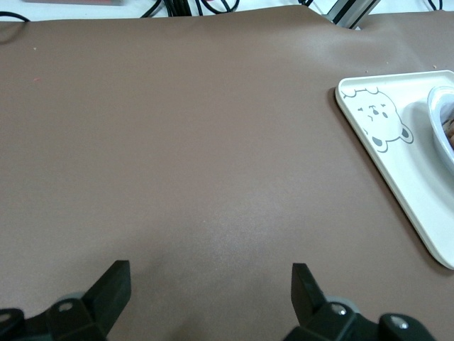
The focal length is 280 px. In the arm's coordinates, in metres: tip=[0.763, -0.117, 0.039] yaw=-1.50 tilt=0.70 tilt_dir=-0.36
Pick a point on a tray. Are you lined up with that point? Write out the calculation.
Tray: at (385, 108)
Where the gripper would land if lowered straight down: (197, 287)
Error right in the image ~ 0.257 m
Error up in the image ~ 0.240 m
Image right, in the arm's axes = (cos(yaw), sin(yaw)) = (cos(-1.50), sin(-1.50)) = (0.071, -0.997)
Image up, in the arm's axes = (-sin(yaw), cos(yaw)) = (0.997, 0.071)
Move = error right * image right + error up * image up = 0.257 * (0.071, -0.997) + 0.240 * (0.997, 0.071) = (0.258, -0.239) m
Goal = tip + move = (0.763, -0.117) + (0.258, -0.239) = (1.021, -0.356) m
Length of the move = sqrt(0.258**2 + (-0.239)**2) = 0.352 m
Lined up (within 0.02 m)? 0.352 >= 0.02, so no
